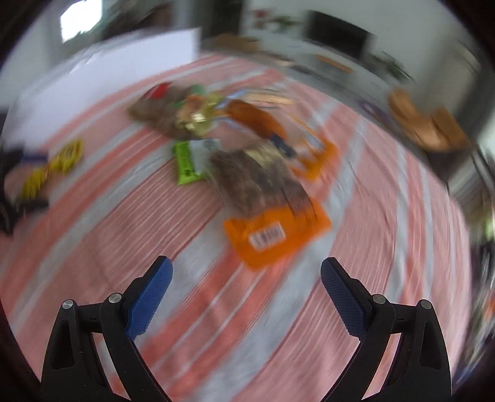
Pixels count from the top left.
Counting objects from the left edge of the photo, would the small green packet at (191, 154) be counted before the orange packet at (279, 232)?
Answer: yes
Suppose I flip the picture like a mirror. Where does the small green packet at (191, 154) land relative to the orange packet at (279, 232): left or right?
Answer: right
